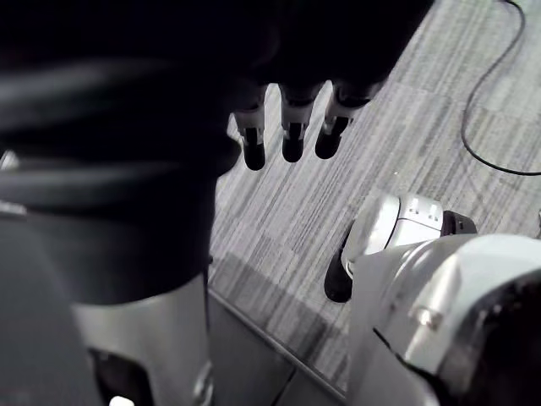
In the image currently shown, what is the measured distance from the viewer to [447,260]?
0.123 m

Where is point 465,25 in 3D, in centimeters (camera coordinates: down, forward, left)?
(-49.3, 66.2, -52.8)

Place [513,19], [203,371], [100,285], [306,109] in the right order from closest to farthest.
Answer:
[100,285] → [203,371] → [306,109] → [513,19]

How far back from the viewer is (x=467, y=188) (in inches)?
24.01

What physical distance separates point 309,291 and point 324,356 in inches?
6.12

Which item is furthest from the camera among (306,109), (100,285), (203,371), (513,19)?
(513,19)

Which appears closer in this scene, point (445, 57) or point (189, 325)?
point (189, 325)

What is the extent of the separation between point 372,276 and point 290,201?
1.664 feet

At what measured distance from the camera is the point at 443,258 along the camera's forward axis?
0.126 metres

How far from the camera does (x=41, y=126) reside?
4.4 centimetres

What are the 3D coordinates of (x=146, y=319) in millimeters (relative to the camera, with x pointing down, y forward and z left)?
(27, 64, 30)

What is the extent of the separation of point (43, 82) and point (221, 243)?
2.388 ft

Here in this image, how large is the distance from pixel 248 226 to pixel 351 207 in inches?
11.27

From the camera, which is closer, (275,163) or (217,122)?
(217,122)

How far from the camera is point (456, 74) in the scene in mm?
651

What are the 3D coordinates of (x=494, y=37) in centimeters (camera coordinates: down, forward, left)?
(-44.9, 64.0, -58.7)

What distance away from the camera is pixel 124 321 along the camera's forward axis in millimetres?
62

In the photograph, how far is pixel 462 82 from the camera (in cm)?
64.5

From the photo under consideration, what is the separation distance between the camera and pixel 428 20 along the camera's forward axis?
69.0cm

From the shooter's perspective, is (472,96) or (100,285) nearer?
(100,285)

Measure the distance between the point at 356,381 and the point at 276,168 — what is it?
0.610m

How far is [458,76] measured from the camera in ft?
2.130
